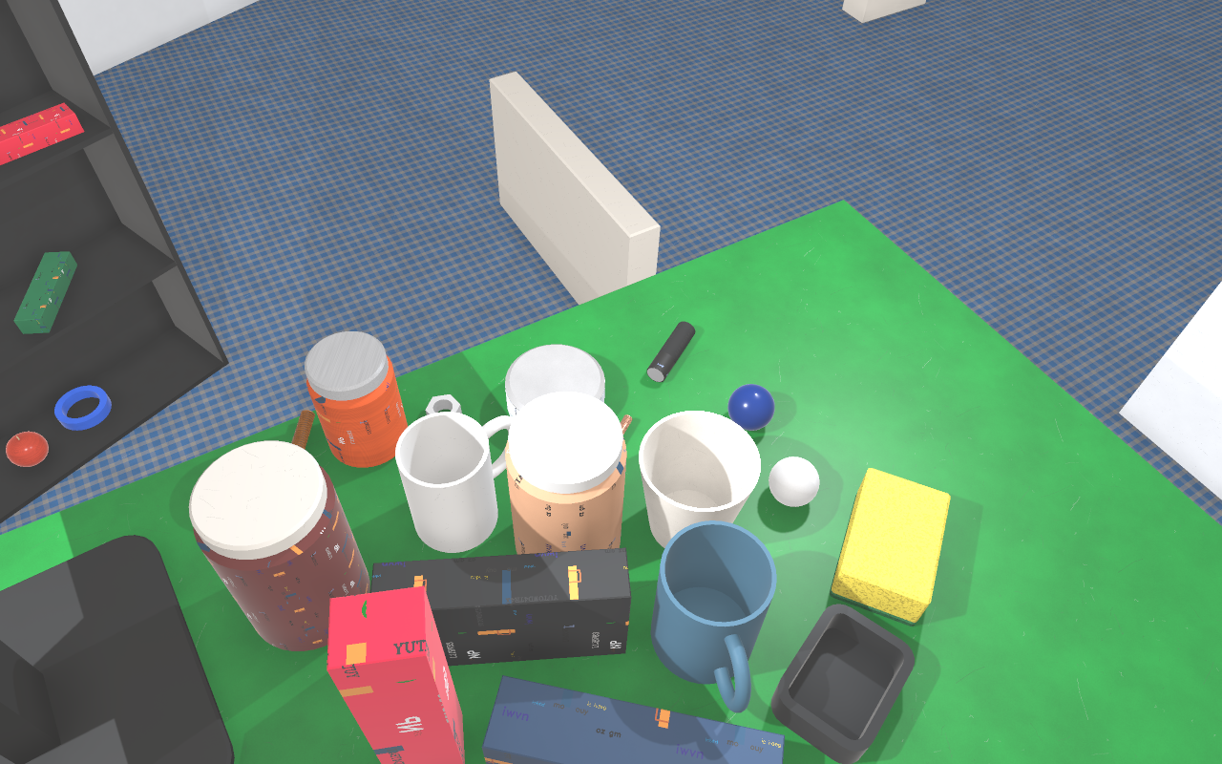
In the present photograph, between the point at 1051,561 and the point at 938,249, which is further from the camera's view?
the point at 938,249

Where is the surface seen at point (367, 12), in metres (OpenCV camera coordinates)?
(-0.845, -1.279, 3.035)

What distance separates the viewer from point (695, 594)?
25.72 inches

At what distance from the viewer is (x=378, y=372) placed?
65.3cm

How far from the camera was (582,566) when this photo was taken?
568 mm

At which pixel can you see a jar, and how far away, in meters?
[566, 475], 0.553 meters

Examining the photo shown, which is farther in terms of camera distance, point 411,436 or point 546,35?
point 546,35

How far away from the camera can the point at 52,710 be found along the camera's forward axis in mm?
581

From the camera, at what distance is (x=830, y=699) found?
60.7 centimetres

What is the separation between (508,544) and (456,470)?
0.073 meters

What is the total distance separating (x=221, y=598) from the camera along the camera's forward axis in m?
0.645

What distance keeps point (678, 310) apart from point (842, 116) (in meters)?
2.123

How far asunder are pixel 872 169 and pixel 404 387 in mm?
2104

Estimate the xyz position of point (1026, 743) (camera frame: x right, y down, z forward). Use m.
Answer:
(0.282, 0.245, 0.595)

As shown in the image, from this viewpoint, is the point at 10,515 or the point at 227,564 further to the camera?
the point at 10,515

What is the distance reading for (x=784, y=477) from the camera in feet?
2.247

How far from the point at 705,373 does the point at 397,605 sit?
0.422 metres

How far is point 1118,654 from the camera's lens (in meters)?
0.637
